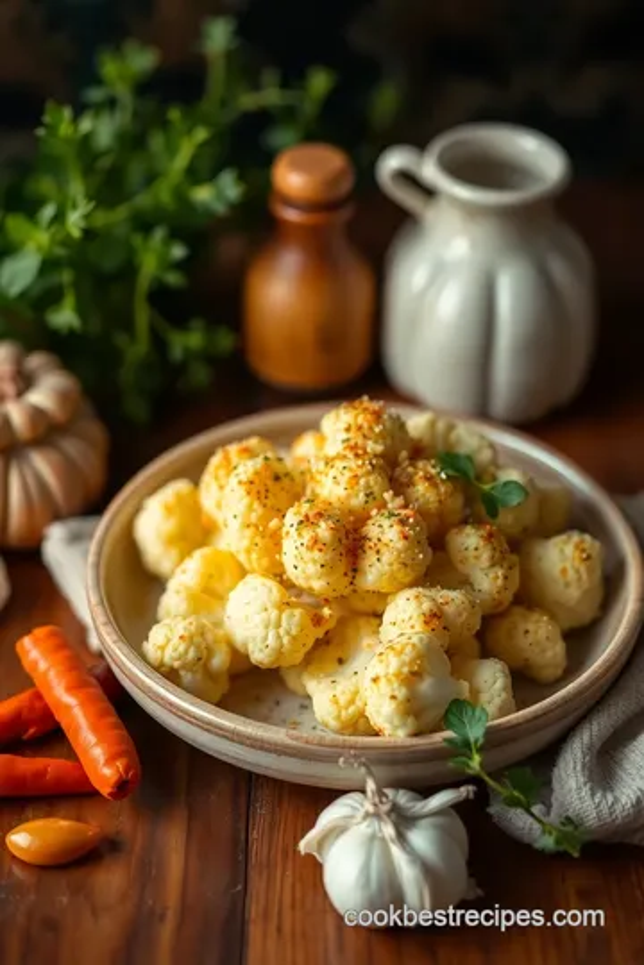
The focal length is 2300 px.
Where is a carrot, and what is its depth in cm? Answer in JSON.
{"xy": [81, 712], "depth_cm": 91.6}
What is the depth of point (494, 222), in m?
1.06
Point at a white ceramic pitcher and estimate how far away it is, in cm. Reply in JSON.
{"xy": [487, 277], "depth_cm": 106.3}
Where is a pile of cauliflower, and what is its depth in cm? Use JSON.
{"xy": [364, 574], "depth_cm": 89.2}
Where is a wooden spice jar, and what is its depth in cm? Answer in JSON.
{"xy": [310, 279], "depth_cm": 108.5}
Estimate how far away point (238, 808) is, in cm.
90.5
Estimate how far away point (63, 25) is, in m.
1.18
